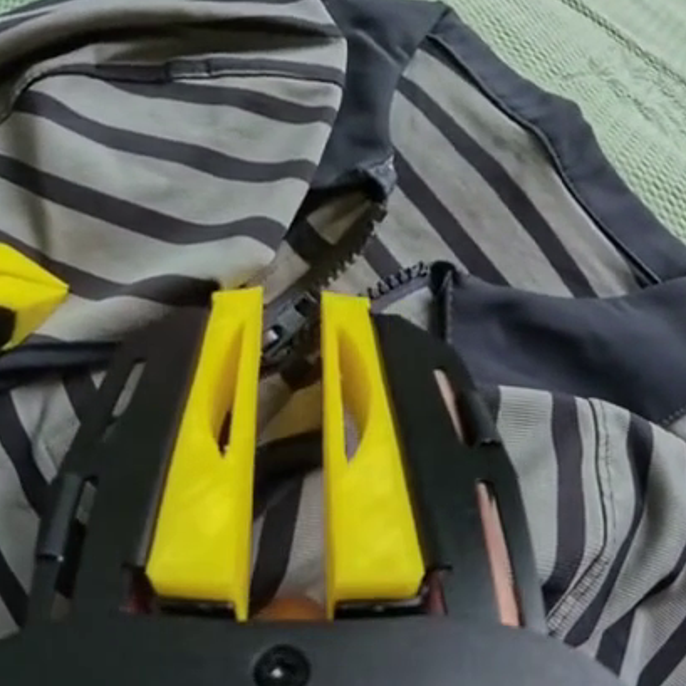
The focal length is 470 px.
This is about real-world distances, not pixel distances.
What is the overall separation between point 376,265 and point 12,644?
183 millimetres

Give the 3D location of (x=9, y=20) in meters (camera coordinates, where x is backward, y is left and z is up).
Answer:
(-0.163, 0.165, 0.161)

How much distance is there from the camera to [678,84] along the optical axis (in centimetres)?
31.9

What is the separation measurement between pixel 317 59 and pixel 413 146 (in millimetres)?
66

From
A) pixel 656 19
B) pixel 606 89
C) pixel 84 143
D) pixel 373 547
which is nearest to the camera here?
pixel 373 547

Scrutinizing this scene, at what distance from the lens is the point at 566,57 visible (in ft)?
0.899

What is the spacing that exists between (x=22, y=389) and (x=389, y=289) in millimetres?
161

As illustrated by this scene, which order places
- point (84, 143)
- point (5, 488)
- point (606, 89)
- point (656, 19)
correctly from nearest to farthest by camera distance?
point (5, 488), point (84, 143), point (606, 89), point (656, 19)

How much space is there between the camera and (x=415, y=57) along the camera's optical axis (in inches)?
9.07

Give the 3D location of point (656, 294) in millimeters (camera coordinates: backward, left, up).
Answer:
(-211, -161, 23)

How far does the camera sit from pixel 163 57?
0.198m

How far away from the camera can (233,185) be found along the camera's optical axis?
0.620 ft

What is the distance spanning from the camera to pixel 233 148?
0.194 metres

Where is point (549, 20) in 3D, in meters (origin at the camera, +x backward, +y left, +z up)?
(-0.288, -0.163, 0.239)

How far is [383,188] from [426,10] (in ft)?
0.497

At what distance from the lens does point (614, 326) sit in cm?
20.5

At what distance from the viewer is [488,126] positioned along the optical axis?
221 mm

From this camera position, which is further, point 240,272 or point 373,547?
point 240,272

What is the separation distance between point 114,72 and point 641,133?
0.326m

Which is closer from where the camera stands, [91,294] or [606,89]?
[91,294]

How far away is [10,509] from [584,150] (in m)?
0.319

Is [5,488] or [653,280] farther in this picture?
[653,280]

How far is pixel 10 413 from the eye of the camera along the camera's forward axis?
0.163m
